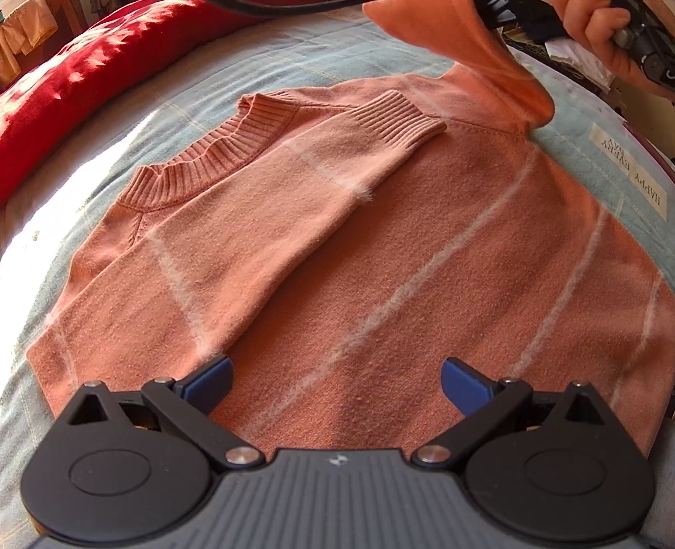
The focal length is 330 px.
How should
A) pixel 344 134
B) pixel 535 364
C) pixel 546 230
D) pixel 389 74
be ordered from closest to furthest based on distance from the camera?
pixel 535 364
pixel 546 230
pixel 344 134
pixel 389 74

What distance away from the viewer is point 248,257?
21.2cm

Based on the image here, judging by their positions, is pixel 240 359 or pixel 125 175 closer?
pixel 240 359

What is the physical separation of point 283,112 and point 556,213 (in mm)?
272

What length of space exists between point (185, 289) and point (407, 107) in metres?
0.250

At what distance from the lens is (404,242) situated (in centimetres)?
21.7

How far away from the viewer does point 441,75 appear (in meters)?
0.350

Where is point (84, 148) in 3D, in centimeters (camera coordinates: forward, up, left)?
(32.5, 17.9, 35.2)

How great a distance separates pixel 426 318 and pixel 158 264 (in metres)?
0.195

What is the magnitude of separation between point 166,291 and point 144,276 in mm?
29

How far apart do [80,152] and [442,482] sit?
509 mm

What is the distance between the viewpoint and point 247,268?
0.682 ft

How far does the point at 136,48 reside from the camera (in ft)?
1.105

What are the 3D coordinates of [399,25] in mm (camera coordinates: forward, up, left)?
(229, 229, -56)

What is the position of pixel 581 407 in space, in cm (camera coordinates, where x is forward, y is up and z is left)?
(6.9, -3.8, -7.1)

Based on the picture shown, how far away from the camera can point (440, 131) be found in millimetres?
263

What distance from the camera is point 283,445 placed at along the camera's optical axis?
0.161 metres

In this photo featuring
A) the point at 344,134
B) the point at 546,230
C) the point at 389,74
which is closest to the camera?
the point at 546,230

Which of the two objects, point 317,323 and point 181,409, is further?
point 317,323

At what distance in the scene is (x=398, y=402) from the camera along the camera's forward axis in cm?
17.2

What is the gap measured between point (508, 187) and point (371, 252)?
0.466 feet

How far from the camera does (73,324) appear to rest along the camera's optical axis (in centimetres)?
19.7
